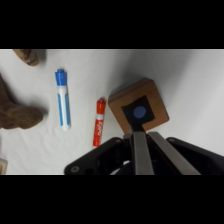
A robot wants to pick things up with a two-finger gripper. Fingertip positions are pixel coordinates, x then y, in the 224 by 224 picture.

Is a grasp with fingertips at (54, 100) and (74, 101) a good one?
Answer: Yes

